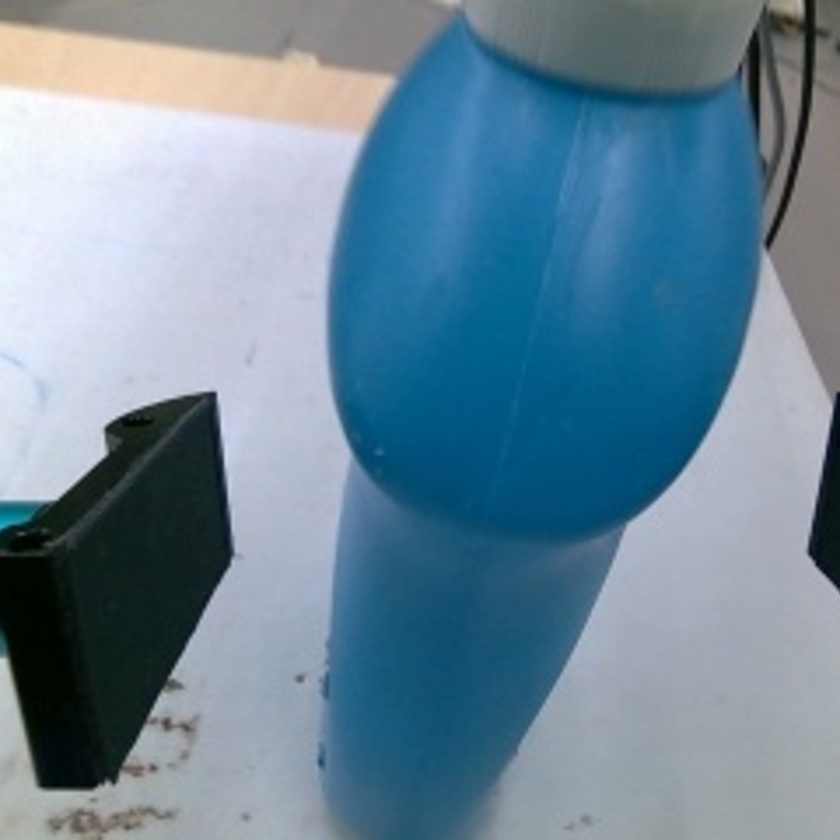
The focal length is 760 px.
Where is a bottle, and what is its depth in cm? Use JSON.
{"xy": [544, 260], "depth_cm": 8.0}
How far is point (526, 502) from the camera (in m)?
0.087
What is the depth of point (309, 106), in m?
0.474
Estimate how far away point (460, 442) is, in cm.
8.5
